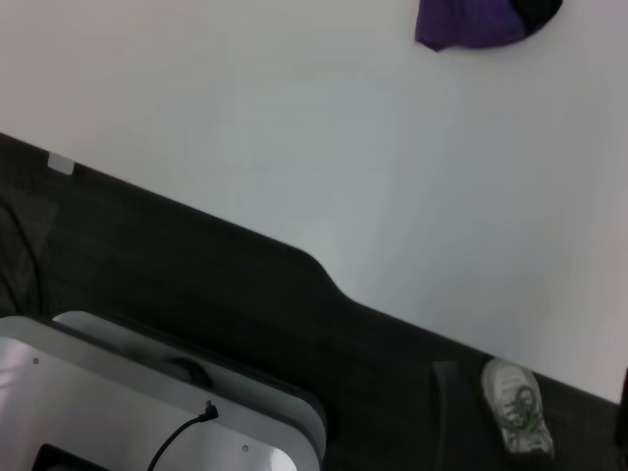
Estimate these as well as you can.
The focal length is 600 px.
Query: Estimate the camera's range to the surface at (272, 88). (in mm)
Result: About 524 millimeters from the camera.
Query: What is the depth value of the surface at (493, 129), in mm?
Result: The depth is 510 millimeters.
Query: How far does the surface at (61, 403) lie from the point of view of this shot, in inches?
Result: 29.2 inches from the camera.
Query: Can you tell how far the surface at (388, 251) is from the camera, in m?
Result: It's roughly 0.510 meters from the lens.
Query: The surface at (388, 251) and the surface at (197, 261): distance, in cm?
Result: About 95.1 centimeters apart.
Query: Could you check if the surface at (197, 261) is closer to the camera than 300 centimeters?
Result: Yes
